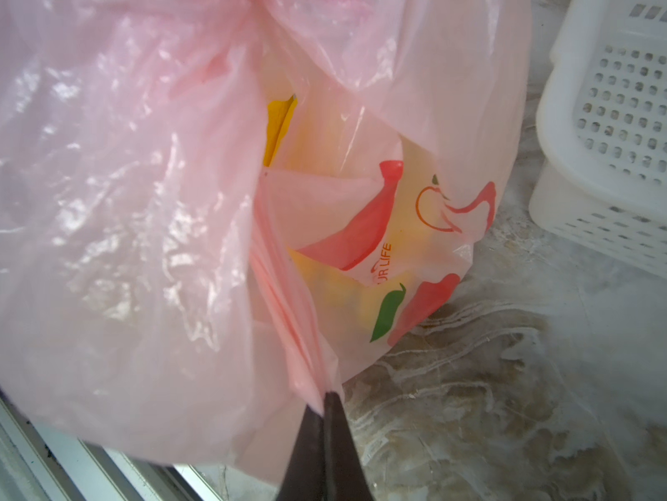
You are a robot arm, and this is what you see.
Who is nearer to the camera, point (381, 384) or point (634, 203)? point (634, 203)
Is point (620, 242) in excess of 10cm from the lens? yes
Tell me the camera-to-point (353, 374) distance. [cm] 19.7cm
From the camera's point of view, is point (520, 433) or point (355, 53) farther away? point (520, 433)
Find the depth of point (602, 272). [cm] 20.5cm
